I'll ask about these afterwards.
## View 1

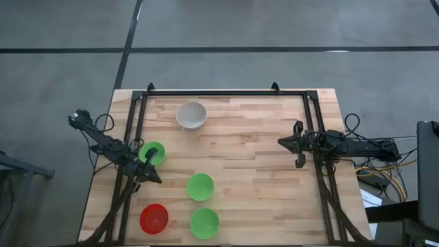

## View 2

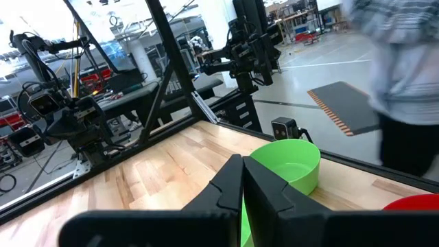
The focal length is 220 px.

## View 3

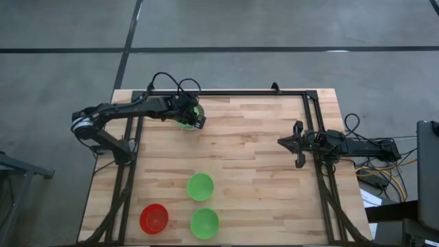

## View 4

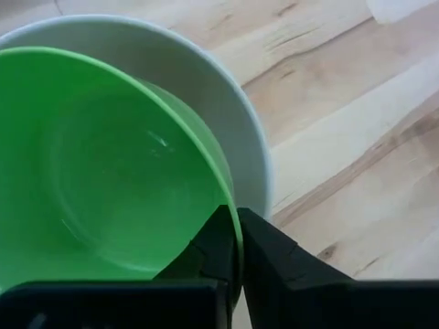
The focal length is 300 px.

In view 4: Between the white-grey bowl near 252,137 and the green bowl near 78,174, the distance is 8.8 cm.
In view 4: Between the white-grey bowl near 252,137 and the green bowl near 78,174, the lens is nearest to the green bowl.
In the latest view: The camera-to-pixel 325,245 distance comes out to 23.5 cm.
